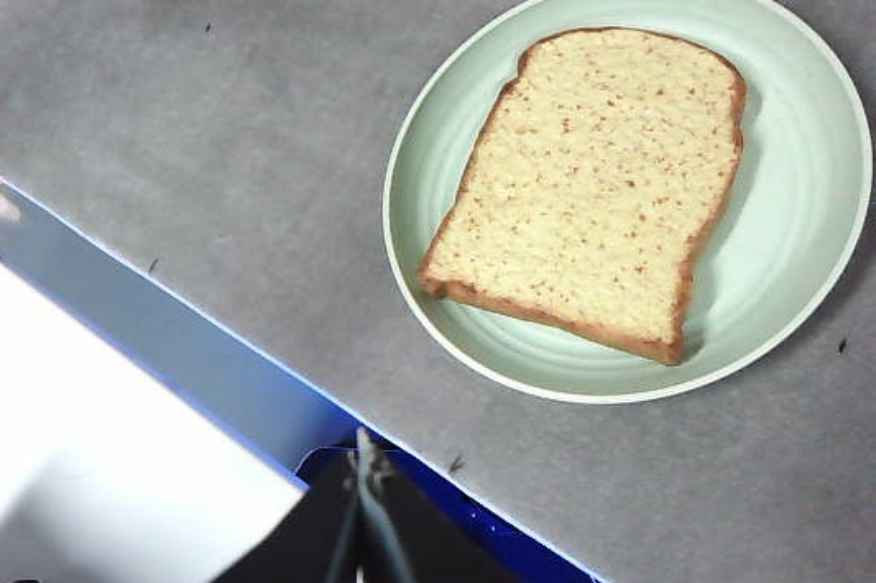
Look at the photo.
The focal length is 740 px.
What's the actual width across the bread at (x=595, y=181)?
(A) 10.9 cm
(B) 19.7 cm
(A) 10.9 cm

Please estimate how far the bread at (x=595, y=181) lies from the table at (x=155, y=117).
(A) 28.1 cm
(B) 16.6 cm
(A) 28.1 cm

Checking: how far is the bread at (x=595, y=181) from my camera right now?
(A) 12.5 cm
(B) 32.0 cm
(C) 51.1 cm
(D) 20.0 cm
(B) 32.0 cm

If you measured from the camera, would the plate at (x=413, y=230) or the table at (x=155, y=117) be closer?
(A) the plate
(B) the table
(A) the plate

